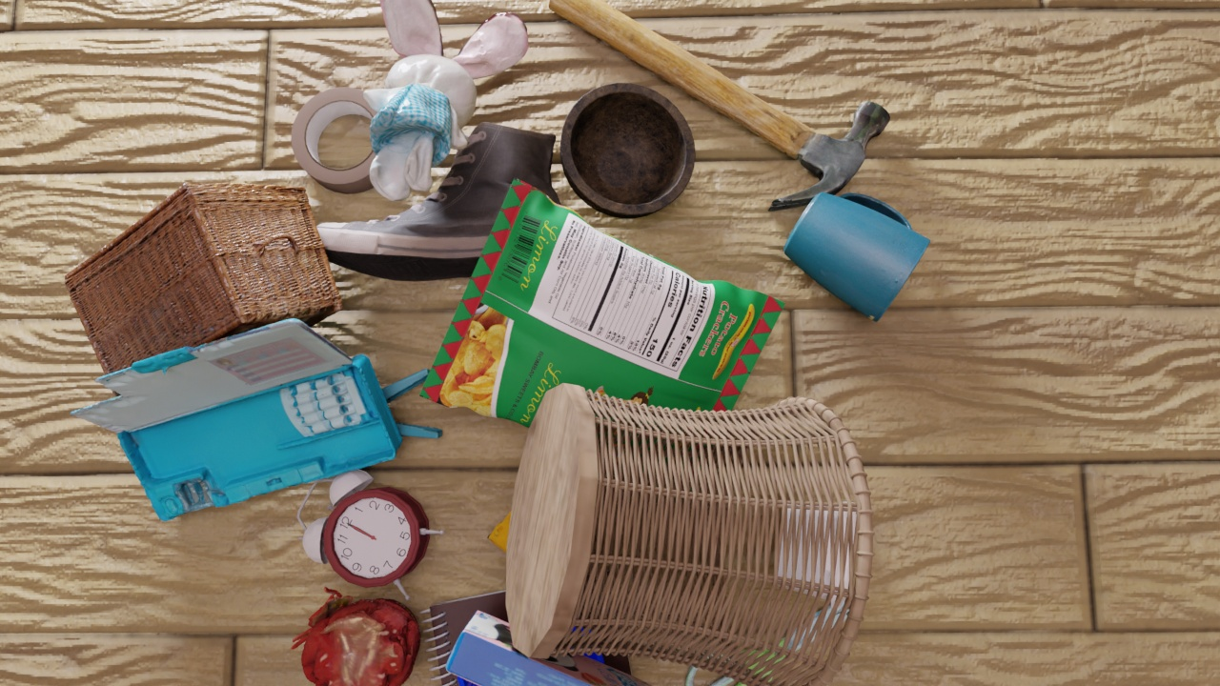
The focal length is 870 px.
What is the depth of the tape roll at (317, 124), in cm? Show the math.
Endpoints: (334, 87), (334, 191)
Real size ≈ 9.7 cm
Size in pixels = 191 − 87 = 104 px
Distance = focal length × real size / size in pixels = 870 × 9.7 / 104 = 81.1 cm
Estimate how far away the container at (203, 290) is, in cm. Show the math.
Endpoints: (70, 297), (320, 236)
Real size ≈ 21.3 cm
Size in pixels = √((320 − 70)² + (297 − 236)²) = 257 px
Distance = focal length × real size / size in pixels = 870 × 21.3 / 257 = 72.1 cm
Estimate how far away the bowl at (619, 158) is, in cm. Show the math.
Endpoints: (560, 150), (695, 151)
Real size ≈ 12.3 cm
Size in pixels = √((695 − 560)² + (151 − 150)²) = 135 px
Distance = focal length × real size / size in pixels = 870 × 12.3 / 135 = 79.3 cm
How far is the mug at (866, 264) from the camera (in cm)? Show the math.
Endpoints: (803, 211), (907, 280)
Real size ≈ 11.1 cm
Size in pixels = √((907 − 803)² + (280 − 211)²) = 125 px
Distance = focal length × real size / size in pixels = 870 × 11.1 / 125 = 77.3 cm
